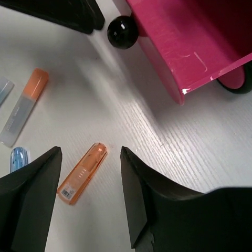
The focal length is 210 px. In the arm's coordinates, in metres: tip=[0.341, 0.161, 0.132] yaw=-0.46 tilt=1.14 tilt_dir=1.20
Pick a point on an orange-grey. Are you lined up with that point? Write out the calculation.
Orange-grey: at (24, 106)
Going straight down, the gripper lands at: (111, 164)
Error right in the picture ≈ -0.123 m
Error up in the picture ≈ 0.081 m
Picture right, in the arm's axes = (cos(yaw), sin(yaw)) = (cos(-0.46), sin(-0.46)) = (0.896, -0.444)
Picture up, in the arm's axes = (-sin(yaw), cos(yaw)) = (0.444, 0.896)
Move = error right × picture right + error up × picture up = -0.123 × (0.896, -0.444) + 0.081 × (0.444, 0.896) = (-0.074, 0.127) m
Goal = tip + move = (0.341, 0.161) + (-0.074, 0.127) = (0.267, 0.288) m
Distance to move = √((-0.074)² + 0.127²) = 0.147 m
Lined up (within 0.02 m)? 0.147 ≥ 0.02, so no
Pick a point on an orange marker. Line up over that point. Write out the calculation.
Orange marker: at (82, 173)
Going straight down, the gripper lands at: (111, 164)
Error right in the picture ≈ -0.035 m
Error up in the picture ≈ -0.012 m
Picture right, in the arm's axes = (cos(yaw), sin(yaw)) = (cos(-0.46), sin(-0.46)) = (0.896, -0.444)
Picture up, in the arm's axes = (-sin(yaw), cos(yaw)) = (0.444, 0.896)
Move = error right × picture right + error up × picture up = -0.035 × (0.896, -0.444) + (-0.012) × (0.444, 0.896) = (-0.037, 0.005) m
Goal = tip + move = (0.341, 0.161) + (-0.037, 0.005) = (0.304, 0.166) m
Distance to move = √((-0.037)² + 0.005²) = 0.037 m
Lined up before moving (within 0.02 m)? 0.037 ≥ 0.02, so no
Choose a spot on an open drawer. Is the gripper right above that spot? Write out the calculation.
Open drawer: at (194, 42)
Going straight down, the gripper lands at: (111, 164)
Error right in the picture ≈ 0.092 m
Error up in the picture ≈ 0.110 m
Picture right, in the arm's axes = (cos(yaw), sin(yaw)) = (cos(-0.46), sin(-0.46)) = (0.896, -0.444)
Picture up, in the arm's axes = (-sin(yaw), cos(yaw)) = (0.444, 0.896)
Move = error right × picture right + error up × picture up = 0.092 × (0.896, -0.444) + 0.110 × (0.444, 0.896) = (0.131, 0.058) m
Goal = tip + move = (0.341, 0.161) + (0.131, 0.058) = (0.472, 0.219) m
Distance to move = √(0.131² + 0.058²) = 0.143 m
Lined up (within 0.02 m)? 0.143 ≥ 0.02, so no
